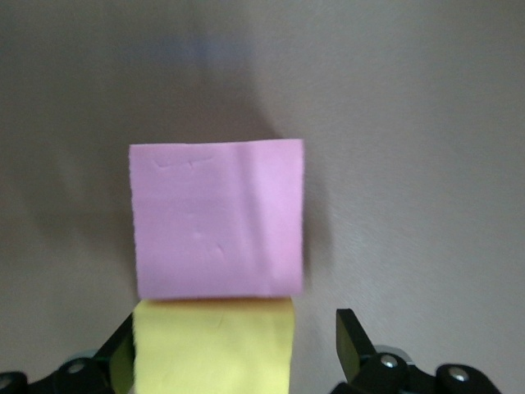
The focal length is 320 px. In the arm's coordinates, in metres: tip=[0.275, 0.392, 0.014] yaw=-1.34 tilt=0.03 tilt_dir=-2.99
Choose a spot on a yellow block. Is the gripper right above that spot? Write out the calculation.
Yellow block: at (213, 345)
Spot straight below the gripper: (243, 313)
Offset right in the picture ≈ -0.009 m
Offset up in the picture ≈ 0.008 m, after correcting for the viewing angle (in raw pixels, the point is below the landing spot)
Picture right, in the arm's axes = (cos(yaw), sin(yaw)) = (cos(-1.34), sin(-1.34)) = (0.229, -0.973)
Picture up, in the arm's axes = (-sin(yaw), cos(yaw)) = (0.973, 0.229)
Move = offset right * picture right + offset up * picture up = -0.009 * (0.229, -0.973) + 0.008 * (0.973, 0.229) = (0.006, 0.011) m
New position = tip + move = (0.275, 0.392) + (0.006, 0.011) = (0.281, 0.403) m
Length of the move = sqrt(0.006^2 + 0.011^2) = 0.013 m
Lined up (within 0.02 m)? 0.013 < 0.02, so yes
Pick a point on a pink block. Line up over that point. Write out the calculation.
Pink block: at (217, 217)
Spot straight below the gripper: (243, 313)
Offset right in the picture ≈ -0.006 m
Offset up in the picture ≈ 0.059 m
Picture right, in the arm's axes = (cos(yaw), sin(yaw)) = (cos(-1.34), sin(-1.34)) = (0.229, -0.973)
Picture up, in the arm's axes = (-sin(yaw), cos(yaw)) = (0.973, 0.229)
Move = offset right * picture right + offset up * picture up = -0.006 * (0.229, -0.973) + 0.059 * (0.973, 0.229) = (0.056, 0.019) m
New position = tip + move = (0.275, 0.392) + (0.056, 0.019) = (0.331, 0.411) m
Length of the move = sqrt(0.056^2 + 0.019^2) = 0.059 m
Lined up before the move (within 0.02 m)? 0.059 >= 0.02, so no
